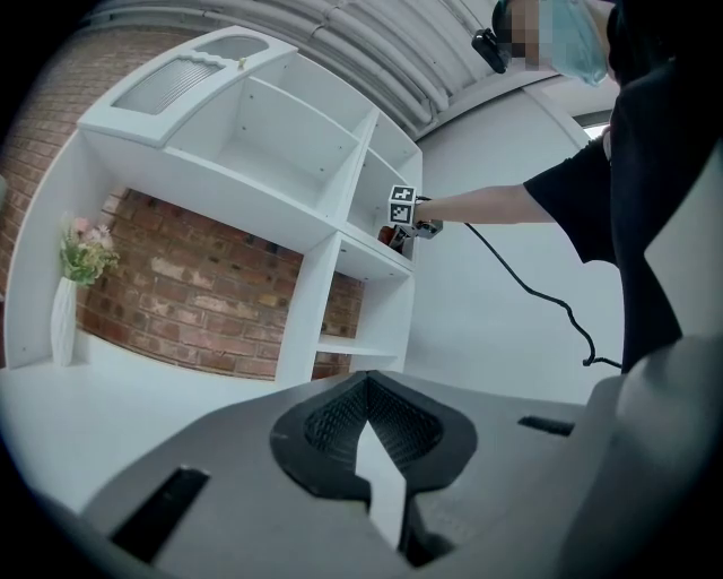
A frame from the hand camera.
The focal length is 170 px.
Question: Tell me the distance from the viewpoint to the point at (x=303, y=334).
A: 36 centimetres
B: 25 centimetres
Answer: A

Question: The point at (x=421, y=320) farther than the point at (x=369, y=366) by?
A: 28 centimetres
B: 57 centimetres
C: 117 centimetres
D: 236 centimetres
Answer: A

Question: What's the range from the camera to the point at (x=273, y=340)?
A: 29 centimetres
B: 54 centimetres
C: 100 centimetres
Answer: B

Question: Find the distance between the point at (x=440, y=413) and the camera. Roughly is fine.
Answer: 6 centimetres

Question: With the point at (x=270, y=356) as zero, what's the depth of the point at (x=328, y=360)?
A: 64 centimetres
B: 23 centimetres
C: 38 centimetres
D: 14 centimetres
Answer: D

